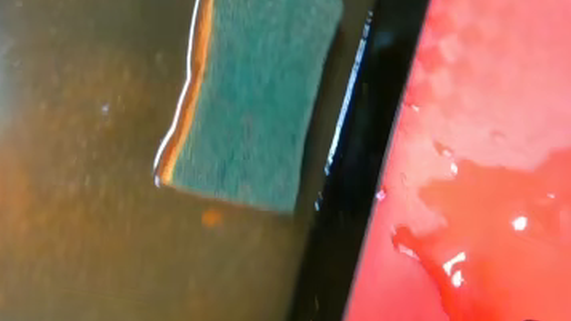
[INFO] range to point column 240, row 34 (inches): 7.7
[INFO] point column 325, row 141 → point column 367, row 117 length (inches): 0.9
[INFO] farther object (point column 325, row 141 | point column 279, row 48): point column 325, row 141
[INFO] depth to point column 314, row 45 (inches): 8.1
[INFO] point column 202, row 74/point column 367, row 117 closer to camera: point column 202, row 74
[INFO] point column 419, row 189 depth (from camera) (inches): 10.1
[INFO] Euclidean point column 314, row 45–point column 240, row 34 (inches): 1.2
